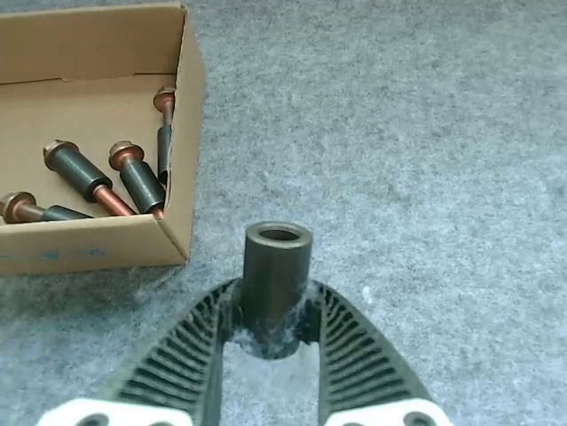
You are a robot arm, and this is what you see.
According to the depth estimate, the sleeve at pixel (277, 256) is 4.2 in from the camera.
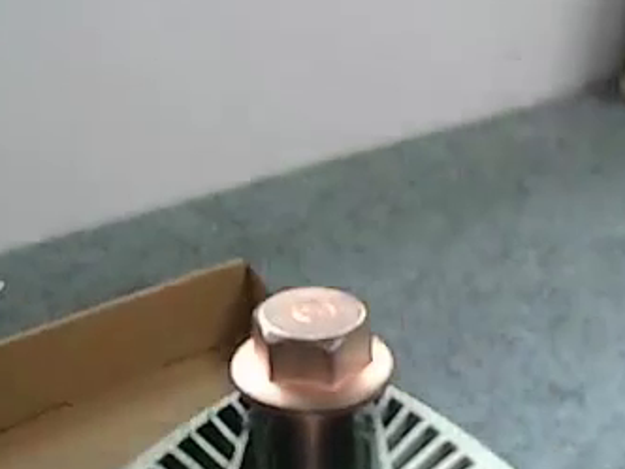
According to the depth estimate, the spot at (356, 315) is 4.1 in from the camera.
